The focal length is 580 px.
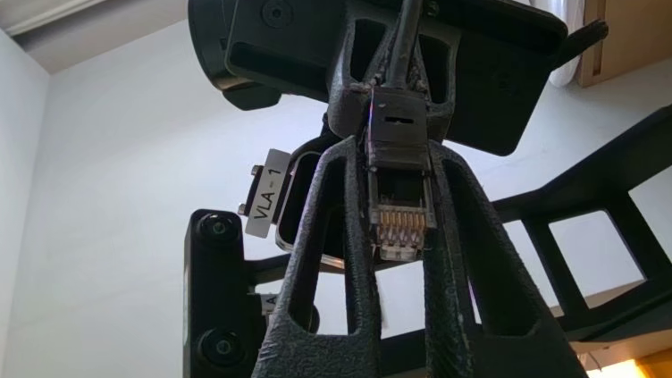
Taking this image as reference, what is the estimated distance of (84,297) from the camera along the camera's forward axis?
2.110 metres

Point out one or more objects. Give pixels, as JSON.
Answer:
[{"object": "ethernet cable", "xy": [399, 208]}]

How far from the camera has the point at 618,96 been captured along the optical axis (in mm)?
1741

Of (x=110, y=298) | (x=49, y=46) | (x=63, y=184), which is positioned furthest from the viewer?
(x=49, y=46)

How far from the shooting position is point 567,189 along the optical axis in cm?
31.1

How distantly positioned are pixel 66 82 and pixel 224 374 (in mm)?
2971

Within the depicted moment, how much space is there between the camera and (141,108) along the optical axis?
255.8 cm

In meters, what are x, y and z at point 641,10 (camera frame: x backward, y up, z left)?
(-1.519, 0.479, -0.818)

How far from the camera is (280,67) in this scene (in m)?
0.209

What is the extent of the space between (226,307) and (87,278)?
82.50 inches

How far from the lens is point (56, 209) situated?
94.27 inches

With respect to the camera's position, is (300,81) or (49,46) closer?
(300,81)

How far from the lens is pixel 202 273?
0.275m

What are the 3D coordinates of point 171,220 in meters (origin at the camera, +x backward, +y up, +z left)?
(-2.163, -0.116, 0.612)

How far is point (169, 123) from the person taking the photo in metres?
2.445

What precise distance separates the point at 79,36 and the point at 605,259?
2.550 m

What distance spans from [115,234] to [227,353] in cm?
212.2

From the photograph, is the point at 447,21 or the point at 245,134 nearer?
the point at 447,21
